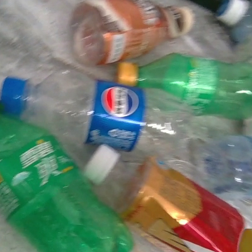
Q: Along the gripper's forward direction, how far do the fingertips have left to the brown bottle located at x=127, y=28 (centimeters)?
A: 18.1 centimeters
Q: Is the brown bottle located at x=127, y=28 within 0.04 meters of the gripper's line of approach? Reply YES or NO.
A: NO
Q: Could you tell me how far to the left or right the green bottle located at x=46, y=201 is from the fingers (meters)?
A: left 0.041 meters
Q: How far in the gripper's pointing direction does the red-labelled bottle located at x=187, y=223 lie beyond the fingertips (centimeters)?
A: 6.8 centimeters
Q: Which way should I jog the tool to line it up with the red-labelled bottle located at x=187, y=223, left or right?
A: right
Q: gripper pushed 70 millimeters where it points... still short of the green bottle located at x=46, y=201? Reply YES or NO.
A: NO
